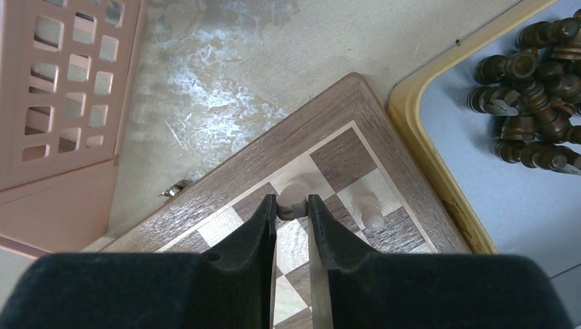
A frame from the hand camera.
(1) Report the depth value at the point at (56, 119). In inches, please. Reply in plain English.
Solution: Approximately 6.0 inches.
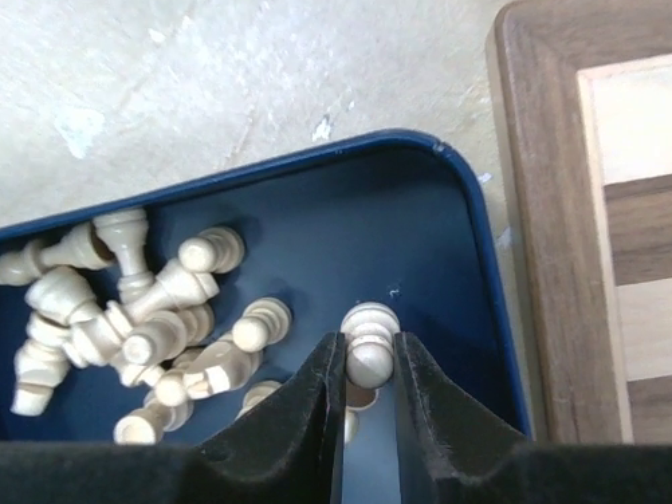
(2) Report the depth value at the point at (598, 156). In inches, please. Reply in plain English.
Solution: Approximately 6.4 inches.
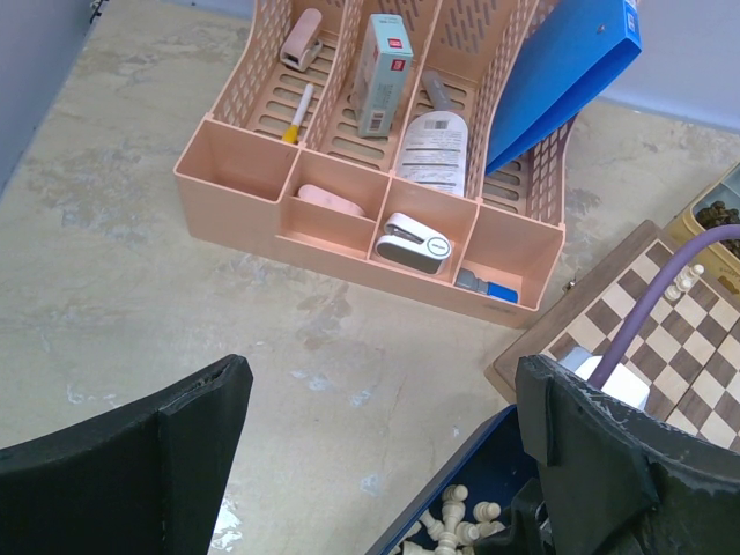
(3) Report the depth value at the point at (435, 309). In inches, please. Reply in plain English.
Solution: Approximately 18.6 inches.
